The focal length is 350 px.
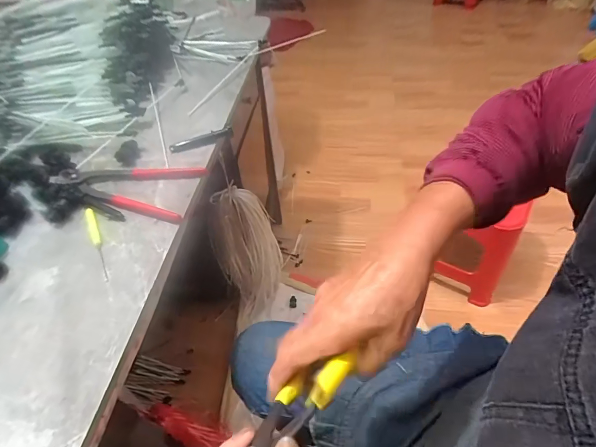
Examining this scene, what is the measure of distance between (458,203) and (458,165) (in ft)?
0.141

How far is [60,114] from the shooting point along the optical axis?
55.8 centimetres

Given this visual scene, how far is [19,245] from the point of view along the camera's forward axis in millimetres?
412

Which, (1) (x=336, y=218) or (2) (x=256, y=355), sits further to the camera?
(1) (x=336, y=218)

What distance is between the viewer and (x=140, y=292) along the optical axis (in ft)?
1.178

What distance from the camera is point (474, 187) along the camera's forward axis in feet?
0.919

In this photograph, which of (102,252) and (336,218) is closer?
(102,252)

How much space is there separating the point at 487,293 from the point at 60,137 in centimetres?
122.5

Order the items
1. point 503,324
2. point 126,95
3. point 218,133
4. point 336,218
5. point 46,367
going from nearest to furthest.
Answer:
point 46,367 → point 218,133 → point 126,95 → point 503,324 → point 336,218

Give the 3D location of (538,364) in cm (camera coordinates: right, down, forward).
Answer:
(14.4, 8.4, 20.6)

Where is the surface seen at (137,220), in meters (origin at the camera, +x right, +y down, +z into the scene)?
(-0.199, -0.004, 0.429)

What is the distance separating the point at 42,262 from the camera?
1.291 feet

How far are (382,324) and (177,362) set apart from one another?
1034 millimetres

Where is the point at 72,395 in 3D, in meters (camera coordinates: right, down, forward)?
(-0.193, 0.147, 0.295)

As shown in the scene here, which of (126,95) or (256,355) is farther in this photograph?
(126,95)

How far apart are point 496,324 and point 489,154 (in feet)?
3.398

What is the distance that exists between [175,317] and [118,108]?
2.761 feet

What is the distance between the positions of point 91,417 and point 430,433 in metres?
0.345

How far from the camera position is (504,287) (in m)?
1.152

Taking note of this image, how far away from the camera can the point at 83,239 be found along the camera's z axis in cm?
41.0

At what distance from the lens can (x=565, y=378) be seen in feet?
0.616

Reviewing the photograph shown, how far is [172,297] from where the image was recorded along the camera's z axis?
1.242 meters

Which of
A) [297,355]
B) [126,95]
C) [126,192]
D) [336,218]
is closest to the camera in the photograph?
[297,355]
